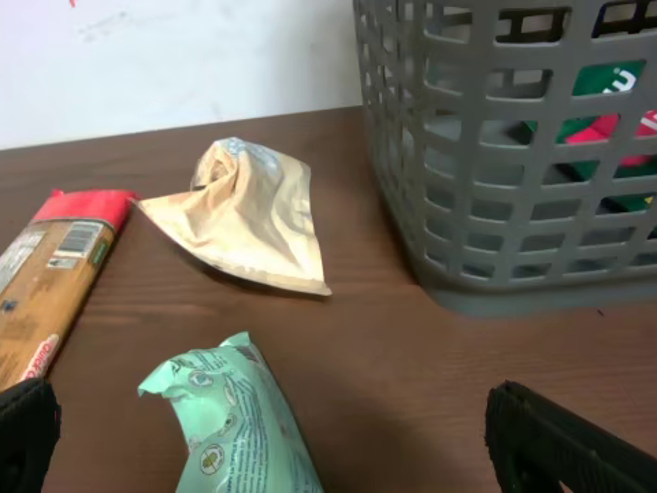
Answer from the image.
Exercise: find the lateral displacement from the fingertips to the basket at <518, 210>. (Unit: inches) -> Right by 5.1 in
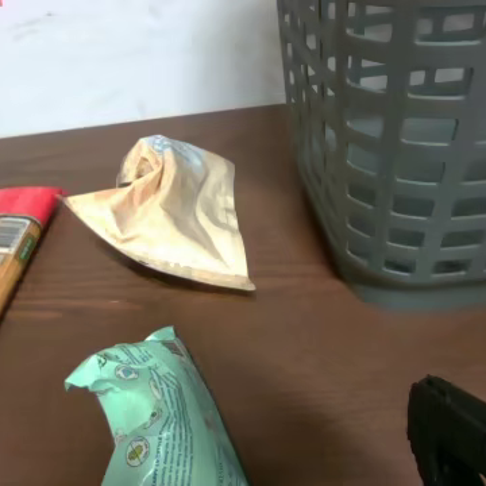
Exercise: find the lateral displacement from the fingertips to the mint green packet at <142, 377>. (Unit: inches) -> Left by 1.1 in
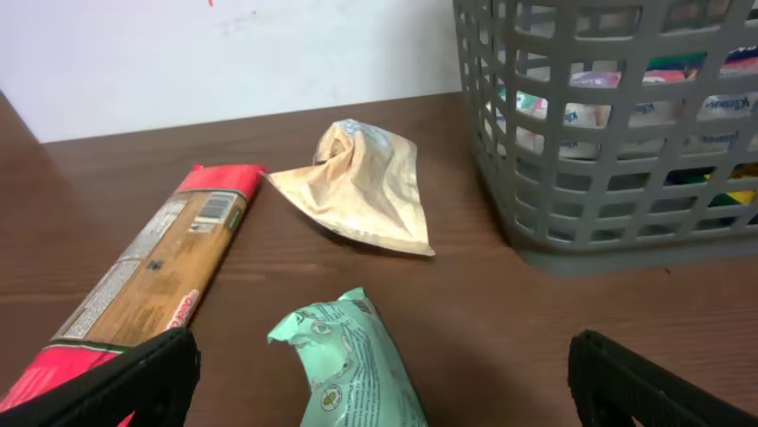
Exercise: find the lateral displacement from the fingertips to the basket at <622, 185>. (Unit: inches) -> Right by 6.0 in
